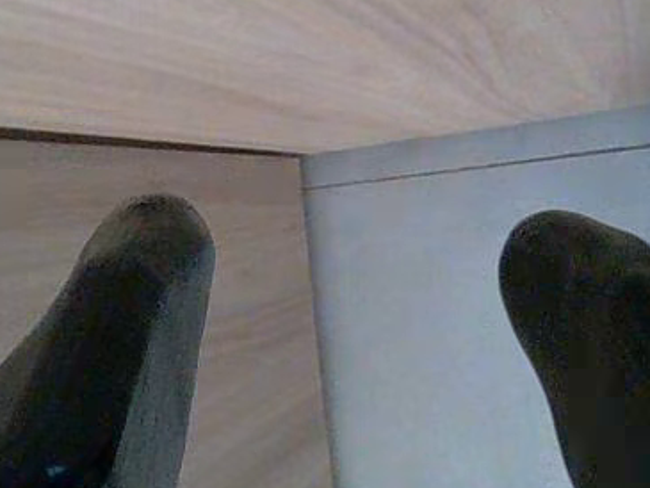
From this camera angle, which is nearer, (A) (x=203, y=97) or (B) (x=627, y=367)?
(B) (x=627, y=367)

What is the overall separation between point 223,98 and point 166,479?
29.0cm

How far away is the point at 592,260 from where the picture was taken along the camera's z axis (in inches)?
3.31

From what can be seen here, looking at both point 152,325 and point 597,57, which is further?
point 597,57

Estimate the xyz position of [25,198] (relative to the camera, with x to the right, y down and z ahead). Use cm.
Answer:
(-16.1, -2.5, 38.6)

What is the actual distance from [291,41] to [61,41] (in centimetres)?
7.8

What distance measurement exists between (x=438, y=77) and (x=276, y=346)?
36.7 centimetres

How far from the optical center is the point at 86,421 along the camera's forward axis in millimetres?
61

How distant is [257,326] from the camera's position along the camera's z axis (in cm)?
63.4

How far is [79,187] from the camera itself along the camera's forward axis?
42.1 centimetres

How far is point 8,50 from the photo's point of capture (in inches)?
8.81

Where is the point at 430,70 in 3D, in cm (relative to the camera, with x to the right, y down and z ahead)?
(5.0, -8.3, 34.0)

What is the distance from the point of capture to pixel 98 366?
65mm

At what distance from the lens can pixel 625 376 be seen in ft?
0.235

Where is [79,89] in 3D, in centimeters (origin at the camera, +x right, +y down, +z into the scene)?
(-10.1, -6.3, 29.2)

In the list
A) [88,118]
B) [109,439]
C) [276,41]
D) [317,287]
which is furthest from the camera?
[317,287]

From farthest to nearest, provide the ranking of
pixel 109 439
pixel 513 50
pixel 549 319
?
pixel 513 50 → pixel 549 319 → pixel 109 439

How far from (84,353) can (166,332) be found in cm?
1.1

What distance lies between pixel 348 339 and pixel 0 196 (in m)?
0.448

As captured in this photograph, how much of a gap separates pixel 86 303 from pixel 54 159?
14.21 inches

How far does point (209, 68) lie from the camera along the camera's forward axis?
28.2 centimetres

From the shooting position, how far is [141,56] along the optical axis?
0.250 m
